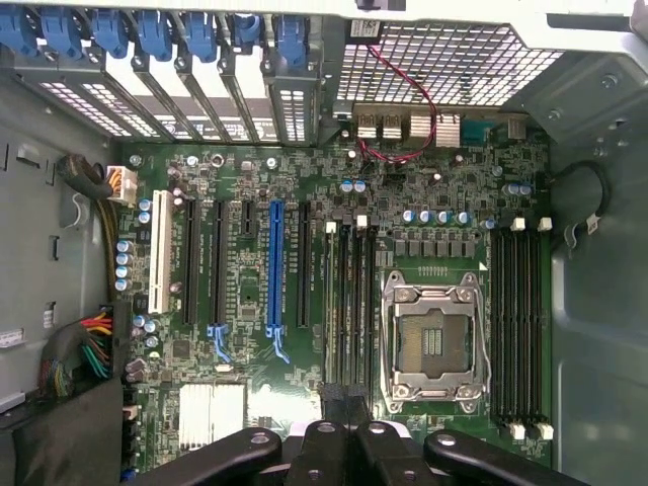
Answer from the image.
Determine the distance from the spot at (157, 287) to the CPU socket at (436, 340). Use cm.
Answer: 20.6
